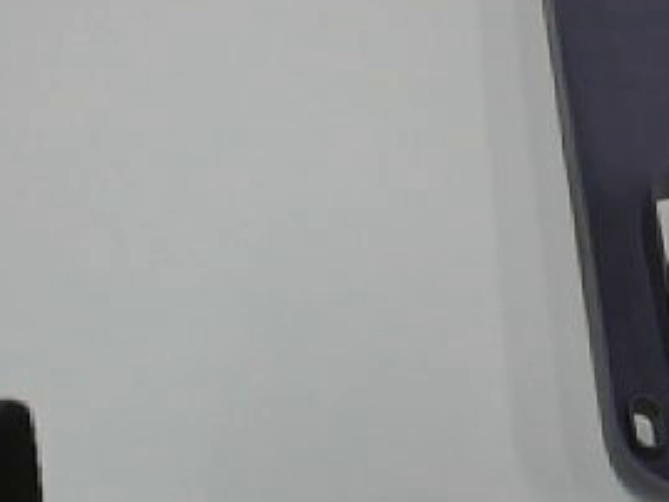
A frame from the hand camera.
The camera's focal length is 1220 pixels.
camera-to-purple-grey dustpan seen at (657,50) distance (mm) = 439
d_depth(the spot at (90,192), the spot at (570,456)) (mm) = 63
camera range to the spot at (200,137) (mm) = 434
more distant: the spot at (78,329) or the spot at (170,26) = spot at (170,26)
